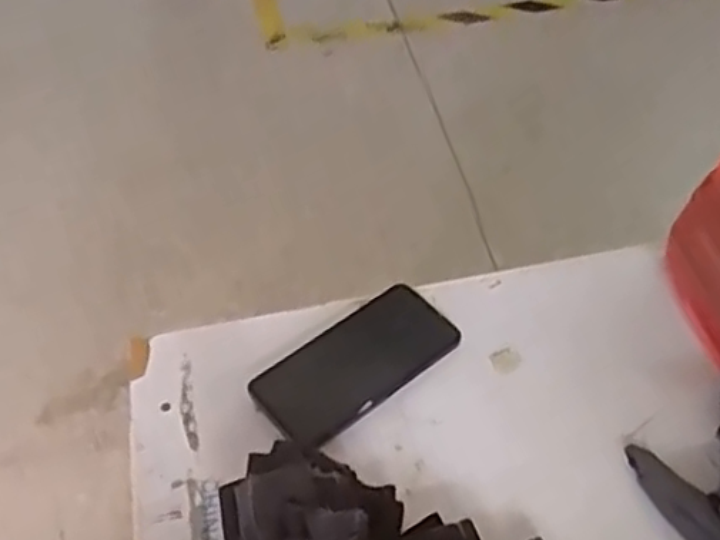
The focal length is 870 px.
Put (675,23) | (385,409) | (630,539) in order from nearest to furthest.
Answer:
(630,539) < (385,409) < (675,23)

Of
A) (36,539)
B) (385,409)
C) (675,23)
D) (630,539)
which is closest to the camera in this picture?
(630,539)

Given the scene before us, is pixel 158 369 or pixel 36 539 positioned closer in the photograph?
pixel 158 369

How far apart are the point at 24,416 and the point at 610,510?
1367 millimetres

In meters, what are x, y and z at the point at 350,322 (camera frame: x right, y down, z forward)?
(-0.008, 0.044, 0.720)

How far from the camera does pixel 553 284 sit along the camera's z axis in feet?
2.413

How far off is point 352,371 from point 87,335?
4.071 feet

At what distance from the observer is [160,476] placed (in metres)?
0.645

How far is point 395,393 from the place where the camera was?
2.248 feet

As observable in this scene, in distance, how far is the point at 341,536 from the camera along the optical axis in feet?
1.729

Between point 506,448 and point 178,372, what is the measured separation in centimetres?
27.2

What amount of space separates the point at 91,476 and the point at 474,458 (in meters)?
1.023

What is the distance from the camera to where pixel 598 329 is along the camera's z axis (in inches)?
27.61

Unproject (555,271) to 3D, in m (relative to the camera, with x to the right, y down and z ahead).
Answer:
(0.168, 0.001, 0.744)

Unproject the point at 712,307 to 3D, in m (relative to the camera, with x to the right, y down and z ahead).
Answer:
(0.275, 0.029, 0.673)

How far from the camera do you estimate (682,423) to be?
657 millimetres

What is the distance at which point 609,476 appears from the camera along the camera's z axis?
63.4 centimetres

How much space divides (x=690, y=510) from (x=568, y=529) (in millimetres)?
85

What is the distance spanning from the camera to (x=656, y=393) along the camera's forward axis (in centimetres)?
66.6

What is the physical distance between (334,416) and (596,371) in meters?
0.211

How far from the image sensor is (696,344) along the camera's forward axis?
678 millimetres

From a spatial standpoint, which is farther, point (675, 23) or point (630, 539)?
point (675, 23)
